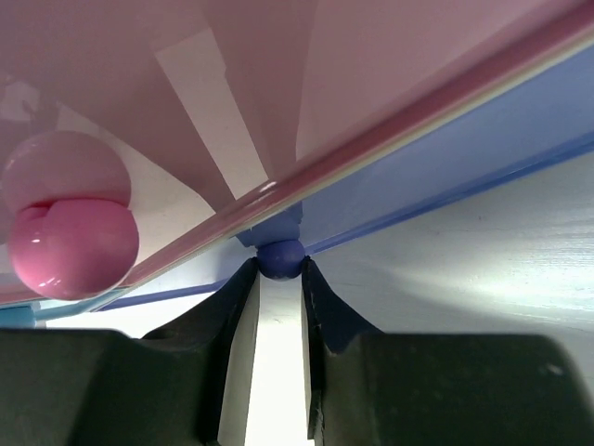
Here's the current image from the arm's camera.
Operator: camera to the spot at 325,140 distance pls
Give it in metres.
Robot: 0.075 metres
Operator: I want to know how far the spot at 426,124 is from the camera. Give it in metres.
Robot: 0.070 metres
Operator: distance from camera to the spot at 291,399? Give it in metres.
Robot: 0.190 metres
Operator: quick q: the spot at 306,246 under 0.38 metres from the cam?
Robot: yes
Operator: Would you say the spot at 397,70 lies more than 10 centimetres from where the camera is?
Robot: no
